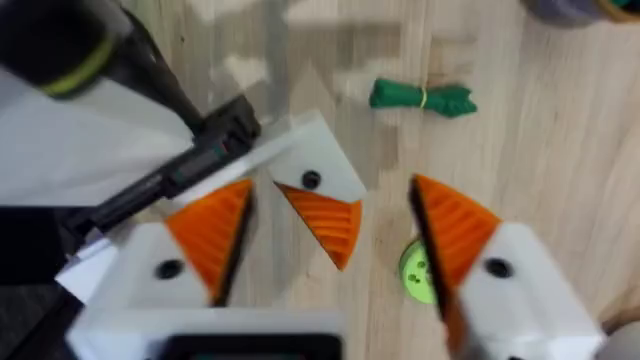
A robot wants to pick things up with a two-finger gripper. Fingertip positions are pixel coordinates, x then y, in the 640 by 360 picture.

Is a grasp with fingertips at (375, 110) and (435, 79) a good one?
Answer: No

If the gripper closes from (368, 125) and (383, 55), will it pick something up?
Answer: No

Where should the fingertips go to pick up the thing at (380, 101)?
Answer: [[416, 116], [423, 75]]

